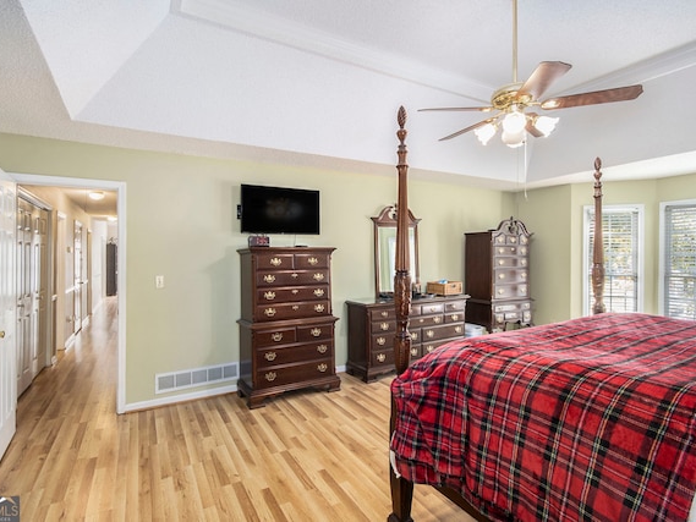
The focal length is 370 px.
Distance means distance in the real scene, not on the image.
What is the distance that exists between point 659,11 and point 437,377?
2.97 metres

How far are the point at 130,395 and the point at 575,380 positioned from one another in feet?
11.3

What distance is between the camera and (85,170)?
3.06 meters

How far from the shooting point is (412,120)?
12.5 feet

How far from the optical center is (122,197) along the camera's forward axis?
3192mm

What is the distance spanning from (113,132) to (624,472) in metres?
3.60

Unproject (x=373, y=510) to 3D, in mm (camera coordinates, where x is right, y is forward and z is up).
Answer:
(137, 2015, -1362)

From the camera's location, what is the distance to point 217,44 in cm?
265

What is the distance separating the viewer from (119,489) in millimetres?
2141

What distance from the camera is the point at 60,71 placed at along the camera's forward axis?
2019mm

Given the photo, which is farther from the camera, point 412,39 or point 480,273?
point 480,273

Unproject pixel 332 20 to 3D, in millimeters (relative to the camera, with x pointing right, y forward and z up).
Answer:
(-121, 2690, 1765)

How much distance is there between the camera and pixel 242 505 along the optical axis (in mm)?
2027

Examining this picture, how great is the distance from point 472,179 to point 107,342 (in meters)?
6.05

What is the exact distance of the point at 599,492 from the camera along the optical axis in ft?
3.99

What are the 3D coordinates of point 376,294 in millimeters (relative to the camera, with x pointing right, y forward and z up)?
(342, 4592, -410)

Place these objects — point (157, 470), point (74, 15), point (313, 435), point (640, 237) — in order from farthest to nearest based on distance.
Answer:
point (640, 237) → point (313, 435) → point (157, 470) → point (74, 15)

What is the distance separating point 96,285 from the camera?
9065mm

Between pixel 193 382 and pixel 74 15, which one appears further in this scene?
pixel 193 382

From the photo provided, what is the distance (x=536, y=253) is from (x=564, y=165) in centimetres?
149

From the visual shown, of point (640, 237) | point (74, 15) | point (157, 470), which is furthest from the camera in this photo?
point (640, 237)

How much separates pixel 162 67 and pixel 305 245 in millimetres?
2119

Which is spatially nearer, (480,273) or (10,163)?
(10,163)
